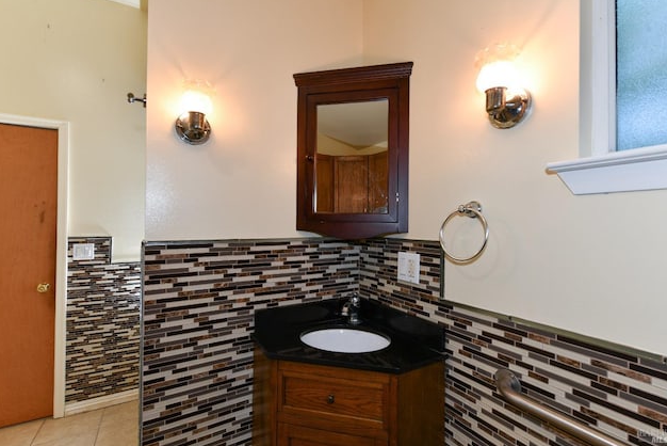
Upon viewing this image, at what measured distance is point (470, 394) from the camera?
1120mm

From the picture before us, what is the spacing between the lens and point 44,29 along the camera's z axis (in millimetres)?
1976

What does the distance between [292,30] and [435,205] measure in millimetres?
1112

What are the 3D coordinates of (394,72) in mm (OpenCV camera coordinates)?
(269, -661, 1373)

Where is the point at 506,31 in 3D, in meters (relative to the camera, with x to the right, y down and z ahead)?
(0.56, -0.62, 1.01)

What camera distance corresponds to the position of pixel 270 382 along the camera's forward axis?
4.05 ft

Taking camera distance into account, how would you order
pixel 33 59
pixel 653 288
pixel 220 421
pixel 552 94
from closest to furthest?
pixel 653 288, pixel 552 94, pixel 220 421, pixel 33 59

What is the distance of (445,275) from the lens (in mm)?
1212

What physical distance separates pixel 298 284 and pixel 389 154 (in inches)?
30.0

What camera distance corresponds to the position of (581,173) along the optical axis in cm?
78

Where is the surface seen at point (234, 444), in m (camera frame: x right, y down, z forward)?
(-0.44, 1.00, 1.43)

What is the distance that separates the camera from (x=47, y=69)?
2.00m

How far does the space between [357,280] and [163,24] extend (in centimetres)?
147

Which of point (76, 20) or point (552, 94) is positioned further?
point (76, 20)

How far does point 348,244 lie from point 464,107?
0.87m

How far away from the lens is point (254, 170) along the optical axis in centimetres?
147

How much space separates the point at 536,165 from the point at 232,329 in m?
1.33

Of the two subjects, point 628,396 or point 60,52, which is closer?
point 628,396

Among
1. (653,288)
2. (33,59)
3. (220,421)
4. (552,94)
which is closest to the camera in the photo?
(653,288)

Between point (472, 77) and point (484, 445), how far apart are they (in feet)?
4.19

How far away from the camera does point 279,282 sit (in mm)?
1518

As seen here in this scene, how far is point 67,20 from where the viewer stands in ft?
6.68
